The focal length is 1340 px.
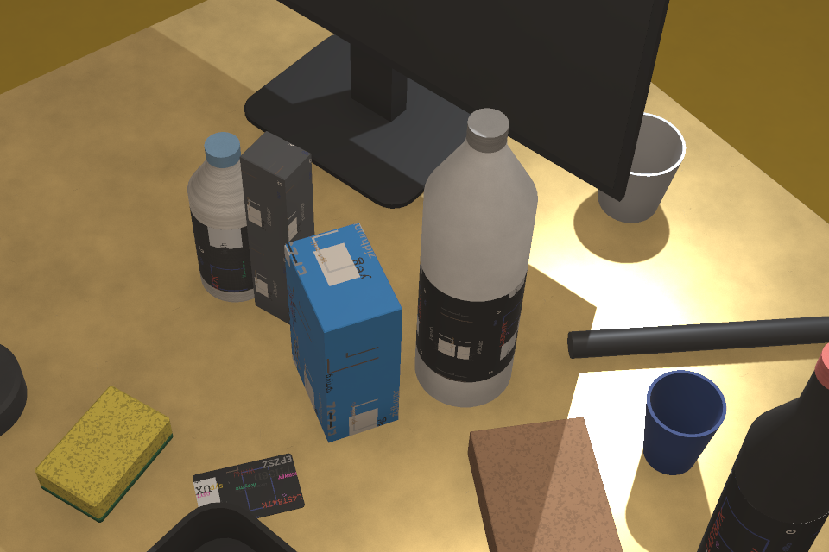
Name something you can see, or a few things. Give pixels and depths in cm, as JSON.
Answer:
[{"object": "monitor", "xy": [474, 62], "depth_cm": 122.4}]

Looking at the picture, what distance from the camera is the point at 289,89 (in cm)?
141.4

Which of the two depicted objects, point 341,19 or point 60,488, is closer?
point 60,488

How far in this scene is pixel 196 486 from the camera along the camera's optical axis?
112.8cm

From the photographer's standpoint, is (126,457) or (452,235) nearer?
(452,235)

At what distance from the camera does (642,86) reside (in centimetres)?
110.3

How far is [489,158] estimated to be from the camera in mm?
975

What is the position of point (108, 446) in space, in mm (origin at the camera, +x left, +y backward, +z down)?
(255, -1115, 142)

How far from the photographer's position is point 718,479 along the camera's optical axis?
114.7 centimetres

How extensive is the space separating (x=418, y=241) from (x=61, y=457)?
399mm

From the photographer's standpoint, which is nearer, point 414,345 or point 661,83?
point 414,345

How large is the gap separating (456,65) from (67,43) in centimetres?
180.3

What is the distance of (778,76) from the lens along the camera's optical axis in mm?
2846

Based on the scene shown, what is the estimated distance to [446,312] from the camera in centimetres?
108.5

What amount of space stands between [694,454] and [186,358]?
45.5cm

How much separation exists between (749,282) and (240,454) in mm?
510

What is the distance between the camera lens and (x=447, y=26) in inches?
47.90

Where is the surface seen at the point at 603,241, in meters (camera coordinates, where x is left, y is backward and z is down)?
(-0.184, -1.310, -0.034)
